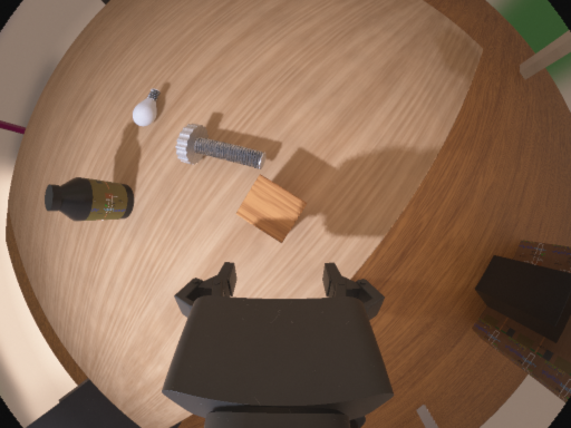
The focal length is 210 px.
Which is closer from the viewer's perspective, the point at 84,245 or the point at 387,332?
the point at 84,245

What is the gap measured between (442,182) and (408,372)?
1344 millimetres

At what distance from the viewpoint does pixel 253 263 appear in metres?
0.243

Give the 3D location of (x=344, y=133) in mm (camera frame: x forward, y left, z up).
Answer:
(234, -70, 97)

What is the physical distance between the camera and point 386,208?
0.760 feet

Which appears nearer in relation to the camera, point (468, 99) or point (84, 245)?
point (84, 245)

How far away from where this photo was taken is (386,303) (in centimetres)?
104.6

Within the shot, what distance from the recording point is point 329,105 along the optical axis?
235 mm

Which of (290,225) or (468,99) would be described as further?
(468,99)

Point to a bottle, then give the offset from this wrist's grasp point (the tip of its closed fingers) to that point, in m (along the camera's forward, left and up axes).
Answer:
[90,200], offset (0.020, 0.225, 0.060)

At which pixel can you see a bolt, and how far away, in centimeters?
[219,149], 21.1 centimeters

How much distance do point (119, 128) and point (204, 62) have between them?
0.179 meters

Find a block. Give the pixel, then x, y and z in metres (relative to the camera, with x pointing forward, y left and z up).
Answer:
(271, 208), at (0.179, 0.012, 0.004)

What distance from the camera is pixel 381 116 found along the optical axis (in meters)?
0.230

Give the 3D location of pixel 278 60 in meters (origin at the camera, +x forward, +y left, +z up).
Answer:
(0.238, 0.010, 0.213)

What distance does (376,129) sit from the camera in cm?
23.1

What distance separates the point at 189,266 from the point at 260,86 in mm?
255

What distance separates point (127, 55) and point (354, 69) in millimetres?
443

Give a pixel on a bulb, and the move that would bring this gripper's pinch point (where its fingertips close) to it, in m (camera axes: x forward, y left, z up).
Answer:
(146, 109), offset (0.068, 0.186, 0.186)

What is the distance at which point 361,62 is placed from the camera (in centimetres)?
23.0

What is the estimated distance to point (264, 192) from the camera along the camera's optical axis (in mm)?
179
